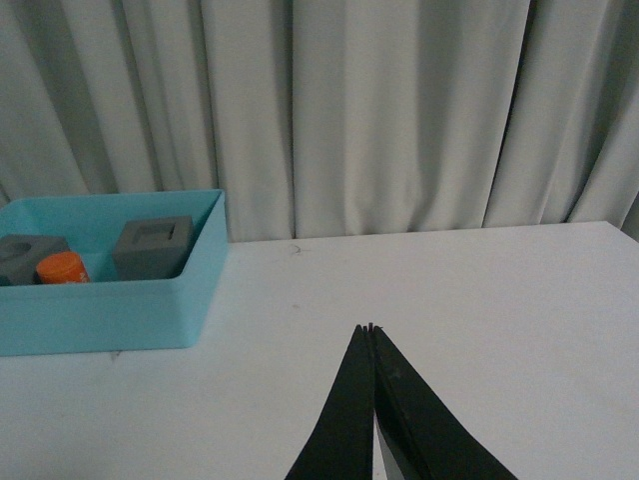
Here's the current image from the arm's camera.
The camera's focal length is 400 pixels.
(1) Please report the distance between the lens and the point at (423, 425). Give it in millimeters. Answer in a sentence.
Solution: Along the camera's viewing axis, the point at (423, 425) is 66 mm out.
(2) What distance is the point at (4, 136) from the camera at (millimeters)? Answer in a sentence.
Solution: The camera sees the point at (4, 136) at a depth of 551 mm.
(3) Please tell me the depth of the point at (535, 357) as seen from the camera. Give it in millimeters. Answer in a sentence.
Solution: From the lens, the point at (535, 357) is about 442 mm away.
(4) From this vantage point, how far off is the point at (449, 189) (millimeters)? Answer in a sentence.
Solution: Relative to the camera, the point at (449, 189) sits at a depth of 646 mm.
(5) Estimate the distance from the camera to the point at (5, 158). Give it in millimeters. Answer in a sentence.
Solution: The camera sees the point at (5, 158) at a depth of 569 mm.
